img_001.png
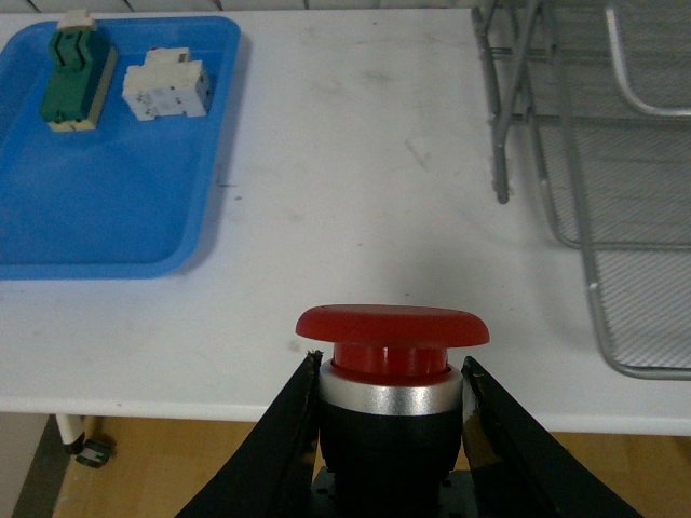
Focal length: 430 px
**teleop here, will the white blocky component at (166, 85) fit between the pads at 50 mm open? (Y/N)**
N

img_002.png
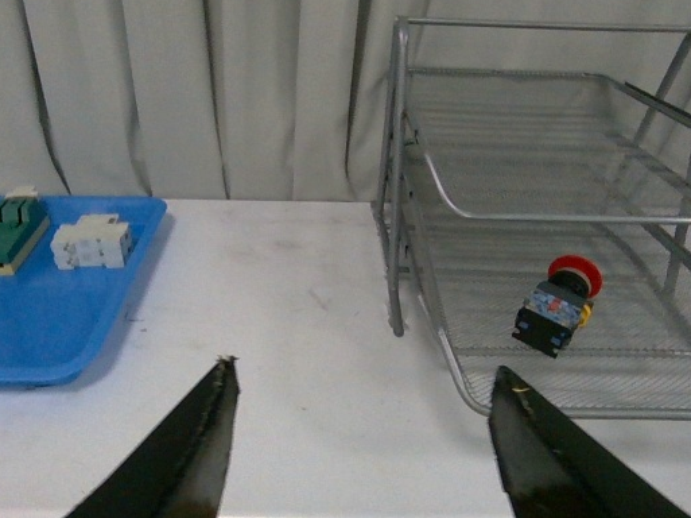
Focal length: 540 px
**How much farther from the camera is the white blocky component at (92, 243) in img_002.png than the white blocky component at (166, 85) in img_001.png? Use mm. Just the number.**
154

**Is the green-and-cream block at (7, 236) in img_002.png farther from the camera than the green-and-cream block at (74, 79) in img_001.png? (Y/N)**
Y

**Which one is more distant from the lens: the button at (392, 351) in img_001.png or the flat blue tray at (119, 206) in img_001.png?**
flat blue tray

